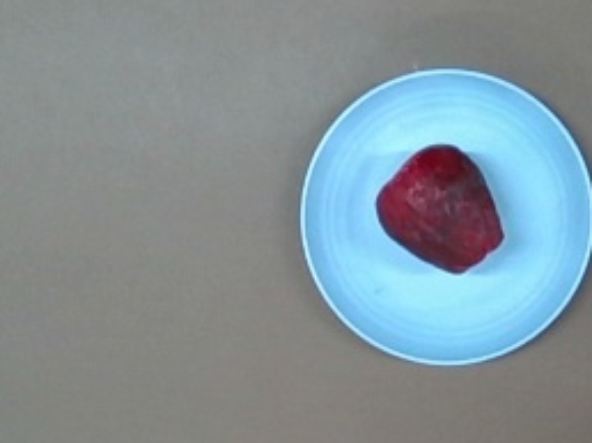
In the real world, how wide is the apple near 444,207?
3.1 inches.
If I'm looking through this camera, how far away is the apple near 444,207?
21.8 inches.
